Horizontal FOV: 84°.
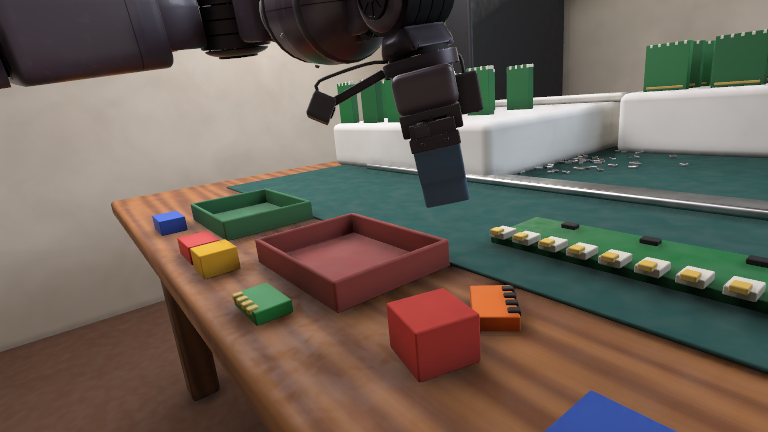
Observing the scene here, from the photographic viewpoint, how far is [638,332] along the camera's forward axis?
435 millimetres

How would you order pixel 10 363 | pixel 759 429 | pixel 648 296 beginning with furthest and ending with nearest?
pixel 10 363, pixel 648 296, pixel 759 429

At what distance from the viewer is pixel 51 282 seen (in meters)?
2.103

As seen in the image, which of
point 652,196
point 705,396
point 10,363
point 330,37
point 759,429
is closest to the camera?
point 759,429

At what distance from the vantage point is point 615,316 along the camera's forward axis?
453 mm

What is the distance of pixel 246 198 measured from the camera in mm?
1126

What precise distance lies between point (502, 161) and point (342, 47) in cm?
82.0

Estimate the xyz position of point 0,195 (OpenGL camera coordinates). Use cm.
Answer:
(-174.9, 9.3, -193.6)

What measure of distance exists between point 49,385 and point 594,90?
3331mm

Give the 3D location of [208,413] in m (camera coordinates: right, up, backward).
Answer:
(-0.613, -0.689, -1.482)

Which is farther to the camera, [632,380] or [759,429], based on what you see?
[632,380]

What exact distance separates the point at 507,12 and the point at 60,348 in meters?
2.902

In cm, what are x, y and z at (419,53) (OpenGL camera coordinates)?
(3.1, 14.0, -36.5)

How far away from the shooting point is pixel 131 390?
1647mm

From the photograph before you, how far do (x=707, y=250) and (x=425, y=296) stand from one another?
407 millimetres

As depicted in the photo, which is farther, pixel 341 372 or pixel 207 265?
pixel 207 265

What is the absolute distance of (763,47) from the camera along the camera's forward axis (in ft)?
3.682

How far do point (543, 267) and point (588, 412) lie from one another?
331mm

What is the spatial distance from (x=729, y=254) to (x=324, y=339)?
1.715ft

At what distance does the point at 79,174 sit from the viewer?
2.101 metres

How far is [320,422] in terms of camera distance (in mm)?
351

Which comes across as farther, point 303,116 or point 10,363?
point 303,116

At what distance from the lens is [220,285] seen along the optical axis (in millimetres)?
649
